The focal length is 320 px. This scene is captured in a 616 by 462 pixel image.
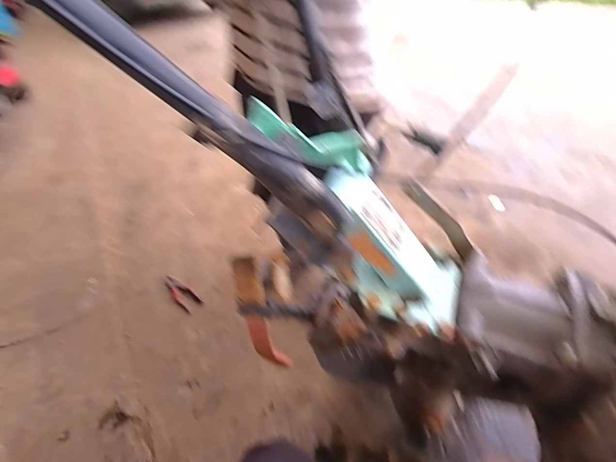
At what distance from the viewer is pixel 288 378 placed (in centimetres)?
85.6

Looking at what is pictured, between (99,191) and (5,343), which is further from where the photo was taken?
(99,191)

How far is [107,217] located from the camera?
1.43 meters

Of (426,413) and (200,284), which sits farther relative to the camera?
(200,284)

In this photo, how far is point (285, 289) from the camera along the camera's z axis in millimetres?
383

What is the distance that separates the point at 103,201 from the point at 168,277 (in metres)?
0.62

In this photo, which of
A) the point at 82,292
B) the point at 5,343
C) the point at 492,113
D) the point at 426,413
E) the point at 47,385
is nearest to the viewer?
the point at 426,413

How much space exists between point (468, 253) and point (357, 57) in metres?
0.32

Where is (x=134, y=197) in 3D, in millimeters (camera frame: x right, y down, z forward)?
(-811, -155, 1515)

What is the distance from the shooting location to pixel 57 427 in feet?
2.61

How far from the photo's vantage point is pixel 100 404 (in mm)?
828

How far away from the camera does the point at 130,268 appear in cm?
117.8

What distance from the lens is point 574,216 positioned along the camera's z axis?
1.25m

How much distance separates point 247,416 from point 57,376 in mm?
558

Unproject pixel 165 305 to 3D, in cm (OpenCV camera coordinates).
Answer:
(-46.4, 24.4, 105.6)

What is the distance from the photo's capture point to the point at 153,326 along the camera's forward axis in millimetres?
993

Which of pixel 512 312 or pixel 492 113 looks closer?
pixel 512 312

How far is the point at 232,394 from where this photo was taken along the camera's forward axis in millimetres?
845

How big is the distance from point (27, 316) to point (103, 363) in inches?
14.43

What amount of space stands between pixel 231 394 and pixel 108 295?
1.922 ft

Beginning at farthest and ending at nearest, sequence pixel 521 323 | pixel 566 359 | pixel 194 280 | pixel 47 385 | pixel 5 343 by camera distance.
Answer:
pixel 194 280, pixel 5 343, pixel 47 385, pixel 521 323, pixel 566 359

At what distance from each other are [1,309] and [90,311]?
1.067 feet

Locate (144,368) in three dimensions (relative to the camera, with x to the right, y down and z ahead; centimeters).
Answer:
(-45.9, 38.4, 90.4)
